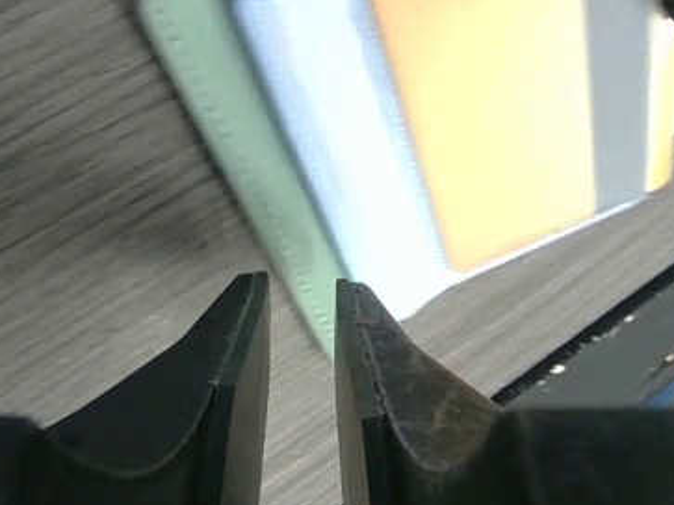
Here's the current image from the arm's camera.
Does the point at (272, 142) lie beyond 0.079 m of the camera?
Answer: Yes
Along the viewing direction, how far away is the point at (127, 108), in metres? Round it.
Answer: Approximately 0.13 m
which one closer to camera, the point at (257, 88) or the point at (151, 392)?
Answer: The point at (151, 392)
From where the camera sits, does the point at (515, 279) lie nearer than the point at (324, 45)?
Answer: No
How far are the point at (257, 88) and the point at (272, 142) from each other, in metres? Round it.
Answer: Approximately 0.01 m
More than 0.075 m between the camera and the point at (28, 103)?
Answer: Yes
